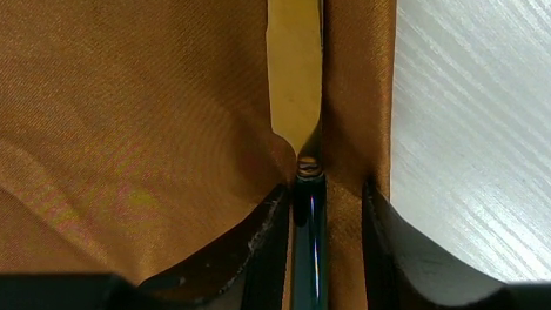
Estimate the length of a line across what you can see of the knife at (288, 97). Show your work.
Physical size ≈ 1.4 cm
Endpoints: (270, 98), (321, 97)
Apparent size = sqrt((321 - 270)^2 + (98 - 97)^2) = 51 px
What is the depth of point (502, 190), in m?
0.15
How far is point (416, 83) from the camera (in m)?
0.13
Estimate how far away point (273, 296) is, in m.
0.11
